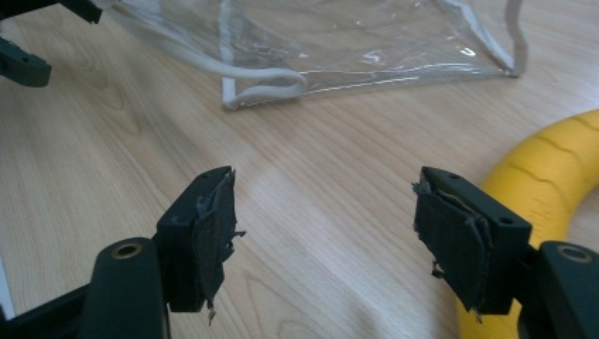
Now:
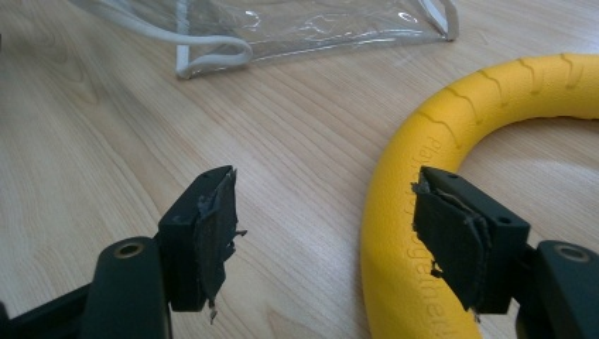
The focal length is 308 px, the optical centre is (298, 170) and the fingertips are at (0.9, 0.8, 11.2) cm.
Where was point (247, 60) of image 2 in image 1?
[300, 92]
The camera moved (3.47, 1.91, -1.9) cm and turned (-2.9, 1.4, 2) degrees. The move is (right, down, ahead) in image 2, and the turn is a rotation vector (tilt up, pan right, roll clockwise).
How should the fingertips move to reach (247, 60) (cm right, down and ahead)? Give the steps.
In image 1: (300, 92)
Lens distortion: small
With the camera's turn undone = (300, 92) rotated by (2.9, -1.4, -2) degrees = (289, 75)
Disparity in x = 289 − 247 = 42 px
Pixels from centre = 289 − 298 = -9 px
Depth = (focal length × move right − pixels from centre × move ahead) ÷ disparity = (308 × 3.47 − (-9) × (-1.9)) ÷ 42 = (1068.76 − 17.1) ÷ 42 = 1051.66 ÷ 42 = 25.0 cm
Right of the camera = (x − centre x) × depth ÷ focal length = (247 − 298) × 25.0 ÷ 308 = -4.1 cm
Down from the camera = (y − centre y) × depth ÷ focal length = (60 − 170) × 25.0 ÷ 308 = -8.9 cm
From the fingertips = (right, down, depth) − fingertips = (-4.1, -8.9, 25.0) − (0.9, 0.8, 11.2) = (-5.0, -9.7, 13.8) cm
Between the fingers? no
